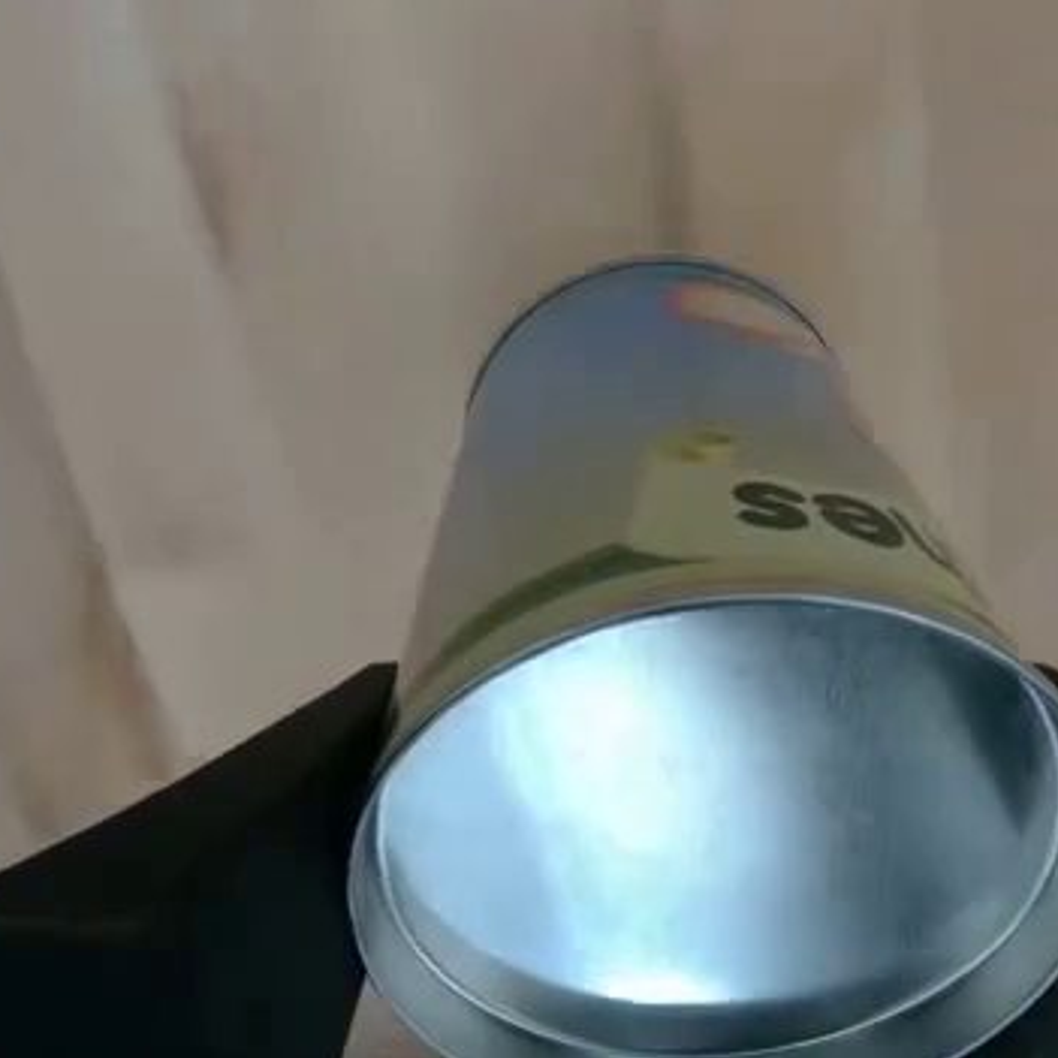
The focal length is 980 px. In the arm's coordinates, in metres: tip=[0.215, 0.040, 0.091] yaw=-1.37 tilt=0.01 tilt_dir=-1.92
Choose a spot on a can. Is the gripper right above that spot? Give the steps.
Can: pixel (709, 679)
Where the gripper would land: (719, 701)
Error right in the picture ≈ -0.003 m
Error up in the picture ≈ 0.011 m
Picture right, in the arm's axes = (cos(yaw), sin(yaw)) = (cos(-1.37), sin(-1.37)) = (0.199, -0.980)
Picture up, in the arm's axes = (-sin(yaw), cos(yaw)) = (0.980, 0.199)
Move = error right × picture right + error up × picture up = -0.003 × (0.199, -0.980) + 0.011 × (0.980, 0.199) = (0.010, 0.005) m
Goal = tip + move = (0.215, 0.040) + (0.010, 0.005) = (0.225, 0.045) m
Distance to move = √(0.010² + 0.005²) = 0.011 m
Lined up (within 0.02 m)? 0.011 < 0.02, so yes
